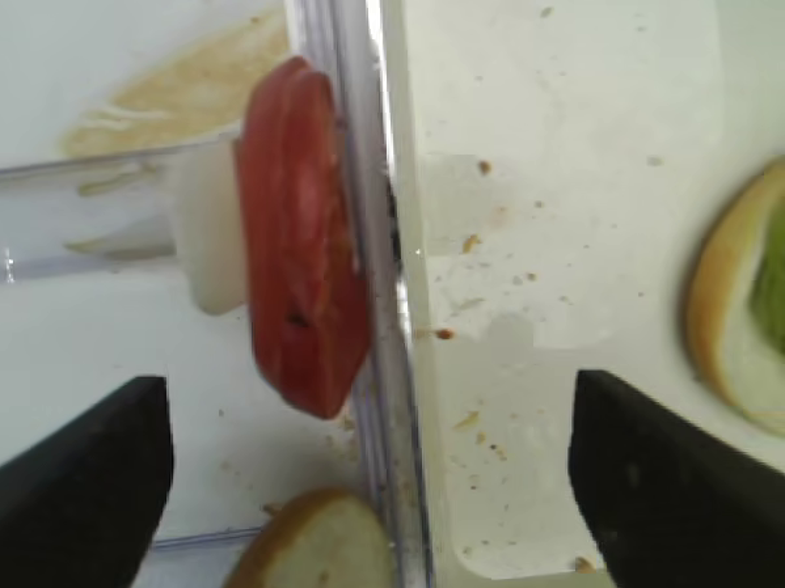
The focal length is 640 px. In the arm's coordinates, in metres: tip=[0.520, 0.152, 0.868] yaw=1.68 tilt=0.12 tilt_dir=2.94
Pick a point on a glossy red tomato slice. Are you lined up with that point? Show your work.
Glossy red tomato slice: at (300, 295)
Spot straight below the gripper: (361, 325)
Offset right in the picture ≈ -0.015 m
Offset up in the picture ≈ 0.015 m
Picture right, in the arm's axes = (cos(yaw), sin(yaw)) = (cos(1.68), sin(1.68)) = (-0.109, 0.994)
Picture up, in the arm's axes = (-sin(yaw), cos(yaw)) = (-0.994, -0.109)
Move = offset right * picture right + offset up * picture up = -0.015 * (-0.109, 0.994) + 0.015 * (-0.994, -0.109) = (-0.013, -0.017) m
Goal = tip + move = (0.520, 0.152) + (-0.013, -0.017) = (0.507, 0.135) m
Distance to move = sqrt((-0.013)^2 + (-0.017)^2) = 0.021 m
Lined up (within 0.02 m)? 0.021 >= 0.02, so no
